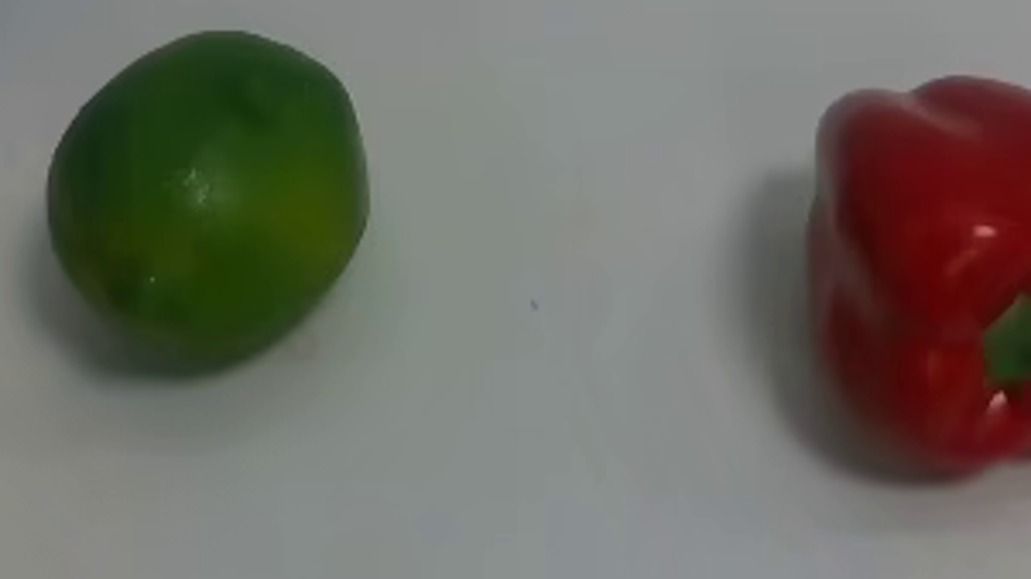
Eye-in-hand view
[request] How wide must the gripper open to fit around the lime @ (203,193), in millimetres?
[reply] 75
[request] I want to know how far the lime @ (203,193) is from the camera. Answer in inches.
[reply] 17.4
